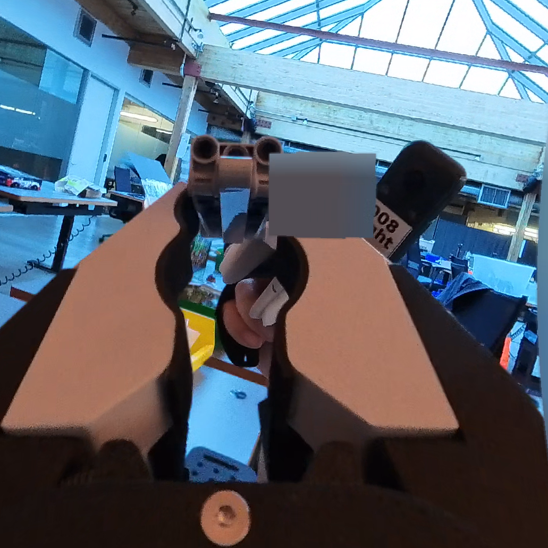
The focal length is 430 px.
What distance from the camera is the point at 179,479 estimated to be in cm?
57.1

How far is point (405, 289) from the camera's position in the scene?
9.2 cm

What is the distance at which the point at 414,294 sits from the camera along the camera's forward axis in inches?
3.59

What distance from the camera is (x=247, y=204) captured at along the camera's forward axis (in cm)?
12.0

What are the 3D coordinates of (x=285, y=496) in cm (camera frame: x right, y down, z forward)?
(0.1, 2.6, 5.6)

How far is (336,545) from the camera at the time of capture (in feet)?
0.174

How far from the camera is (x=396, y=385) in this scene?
74 mm

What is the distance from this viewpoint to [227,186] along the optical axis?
112 mm

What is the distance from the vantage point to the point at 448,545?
5.4 cm

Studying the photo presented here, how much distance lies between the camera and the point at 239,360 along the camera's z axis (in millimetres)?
276
